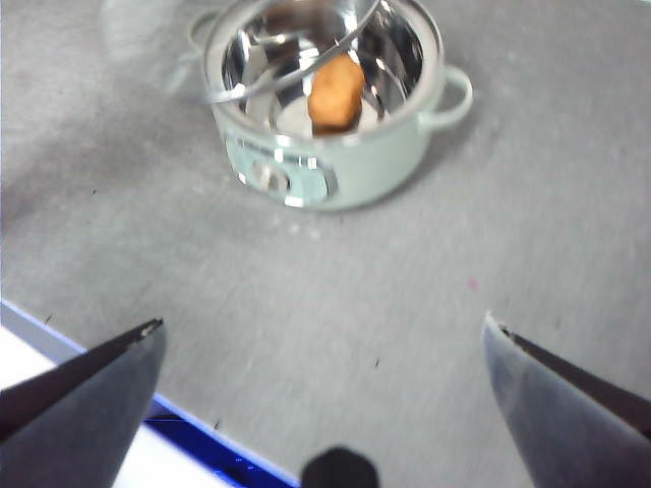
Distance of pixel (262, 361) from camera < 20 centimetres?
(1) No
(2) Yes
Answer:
1
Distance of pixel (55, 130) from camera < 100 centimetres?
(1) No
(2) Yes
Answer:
2
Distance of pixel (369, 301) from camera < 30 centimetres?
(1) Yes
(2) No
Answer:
2
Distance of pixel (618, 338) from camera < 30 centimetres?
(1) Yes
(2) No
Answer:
2
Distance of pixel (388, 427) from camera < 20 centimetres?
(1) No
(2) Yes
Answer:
1
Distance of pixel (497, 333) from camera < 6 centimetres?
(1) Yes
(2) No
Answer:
2
